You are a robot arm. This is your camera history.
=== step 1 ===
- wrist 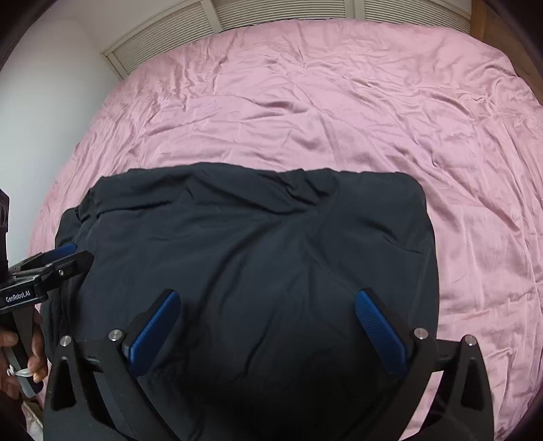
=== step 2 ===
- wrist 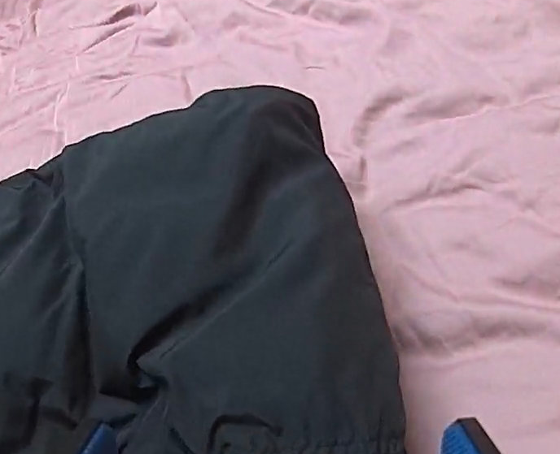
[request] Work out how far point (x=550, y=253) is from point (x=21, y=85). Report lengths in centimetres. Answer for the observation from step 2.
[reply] 59.8 centimetres.
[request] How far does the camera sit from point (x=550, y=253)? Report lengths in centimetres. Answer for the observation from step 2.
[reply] 25.2 centimetres.
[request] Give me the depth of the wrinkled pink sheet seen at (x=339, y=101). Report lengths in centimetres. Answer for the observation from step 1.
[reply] 31.3 centimetres.
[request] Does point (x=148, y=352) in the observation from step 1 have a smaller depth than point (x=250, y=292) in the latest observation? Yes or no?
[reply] Yes.
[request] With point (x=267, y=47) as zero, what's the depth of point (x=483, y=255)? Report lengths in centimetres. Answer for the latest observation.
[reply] -15.8 centimetres.
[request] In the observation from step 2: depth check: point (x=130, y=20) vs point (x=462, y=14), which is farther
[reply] Point (x=130, y=20).
